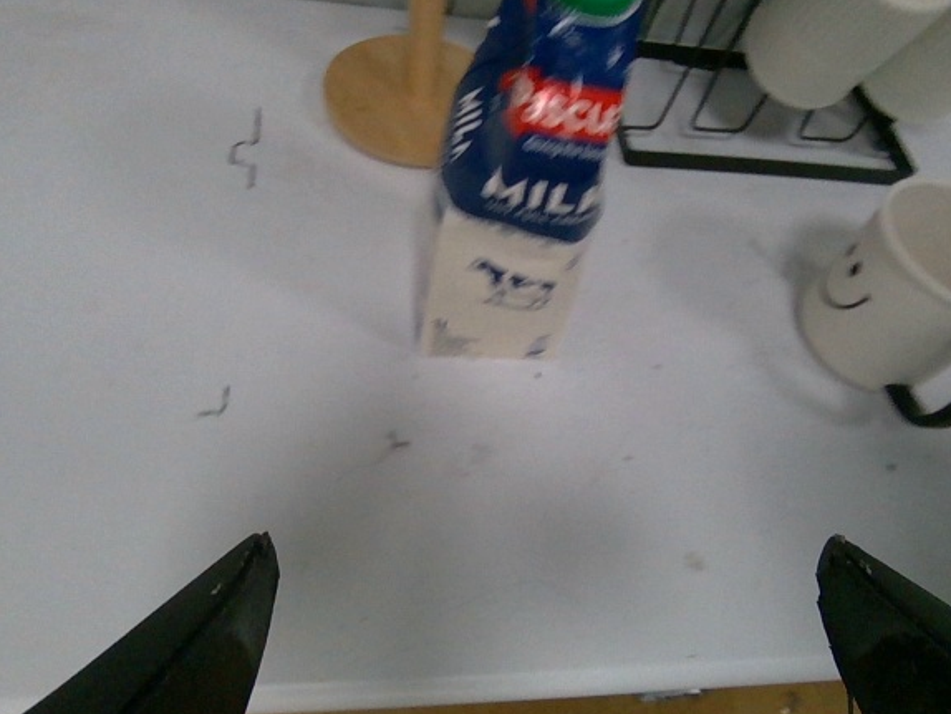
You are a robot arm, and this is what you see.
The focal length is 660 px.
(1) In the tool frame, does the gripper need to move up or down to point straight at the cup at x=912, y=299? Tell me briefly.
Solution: Shift down.
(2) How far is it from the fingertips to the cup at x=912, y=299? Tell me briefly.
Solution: roughly 12.1 inches
